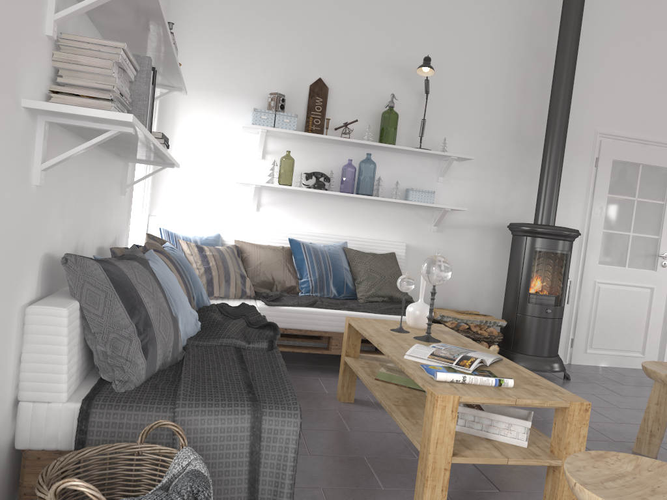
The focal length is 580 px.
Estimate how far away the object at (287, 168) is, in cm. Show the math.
Opposite edges: (288, 150), (285, 185)
Physical size ~ 26.7 cm
Apparent size = sqrt((288 - 285)**2 + (185 - 150)**2) = 35 px
Depth = focal length * physical size / apparent size = 580 * 26.7 / 35 = 442.5 cm
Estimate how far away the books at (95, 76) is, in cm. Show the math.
Opposite edges: (52, 61), (130, 84)
Physical size ~ 25.4 cm
Apparent size = sqrt((130 - 52)**2 + (84 - 61)**2) = 81 px
Depth = focal length * physical size / apparent size = 580 * 25.4 / 81 = 181.9 cm
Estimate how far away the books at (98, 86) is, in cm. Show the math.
Opposite edges: (58, 74), (130, 97)
Physical size ~ 23.8 cm
Apparent size = sqrt((130 - 58)**2 + (97 - 74)**2) = 76 px
Depth = focal length * physical size / apparent size = 580 * 23.8 / 76 = 181.6 cm
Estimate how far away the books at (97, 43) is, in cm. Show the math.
Opposite edges: (61, 33), (139, 67)
Physical size ~ 26.6 cm
Apparent size = sqrt((139 - 61)**2 + (67 - 33)**2) = 85 px
Depth = focal length * physical size / apparent size = 580 * 26.6 / 85 = 181.5 cm
